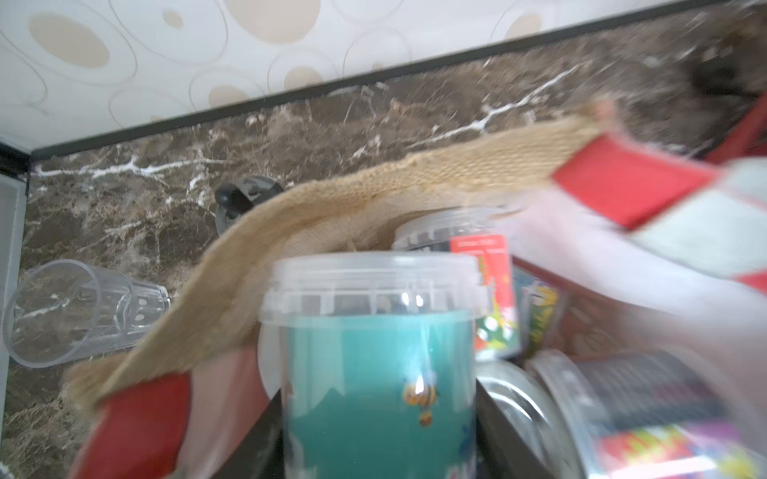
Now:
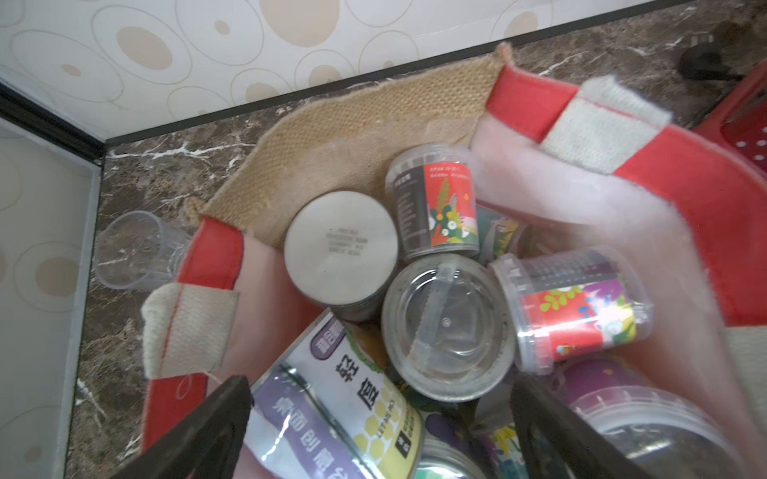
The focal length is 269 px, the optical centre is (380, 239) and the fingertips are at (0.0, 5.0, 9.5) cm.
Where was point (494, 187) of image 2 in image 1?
[529, 247]
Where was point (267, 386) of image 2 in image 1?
out of view
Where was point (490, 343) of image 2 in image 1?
out of view
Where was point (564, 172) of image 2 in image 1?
[648, 261]
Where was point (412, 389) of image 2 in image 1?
out of view
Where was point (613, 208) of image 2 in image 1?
[705, 304]
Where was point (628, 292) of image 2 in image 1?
[737, 428]
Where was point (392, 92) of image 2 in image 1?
[423, 164]
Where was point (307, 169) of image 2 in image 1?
[287, 250]
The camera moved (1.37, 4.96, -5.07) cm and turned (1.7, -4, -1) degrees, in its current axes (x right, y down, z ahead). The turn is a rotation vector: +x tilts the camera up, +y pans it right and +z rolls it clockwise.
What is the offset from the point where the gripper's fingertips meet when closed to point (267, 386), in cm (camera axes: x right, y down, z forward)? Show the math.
Same point in image 1: out of view, so can't triangulate
Estimated depth ~ 12.1 cm
Right of the camera ~ -5.1 cm
Down from the camera ~ 6.2 cm
From the fingertips = (right, down, depth) - fingertips = (-5.1, 6.2, 12.1) - (0.0, 5.0, 9.5) = (-5.1, 1.2, 2.6) cm
Would closing now pinch that exact spot? no
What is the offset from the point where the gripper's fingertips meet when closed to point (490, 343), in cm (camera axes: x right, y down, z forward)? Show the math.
Same point in image 1: out of view, so can't triangulate
Estimated depth ~ 15.8 cm
Right of the camera ~ 6.5 cm
Down from the camera ~ 5.8 cm
From the fingertips = (right, down, depth) - fingertips = (6.5, 5.8, 15.8) - (0.0, 5.0, 9.5) = (6.5, 0.8, 6.3) cm
Would closing now pinch that exact spot? no
